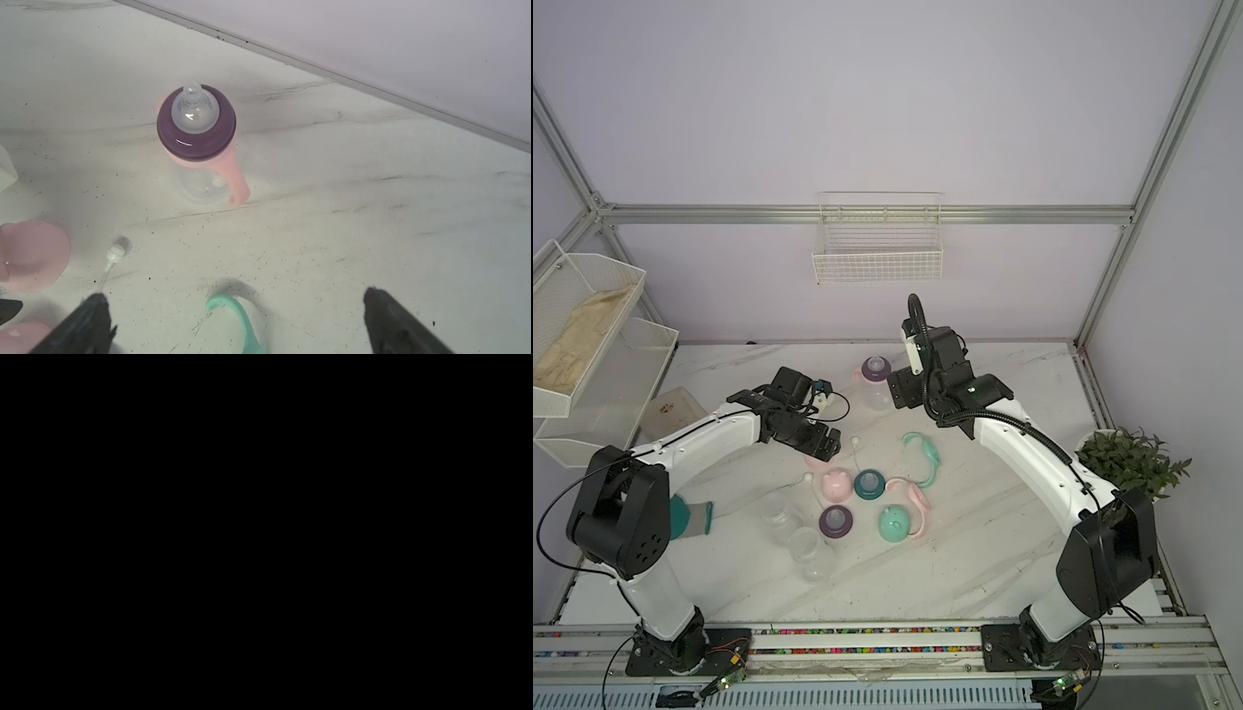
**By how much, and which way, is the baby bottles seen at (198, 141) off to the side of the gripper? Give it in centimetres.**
About 3.2 centimeters left.

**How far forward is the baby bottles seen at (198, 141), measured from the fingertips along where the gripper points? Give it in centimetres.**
Around 14.8 centimeters to go.

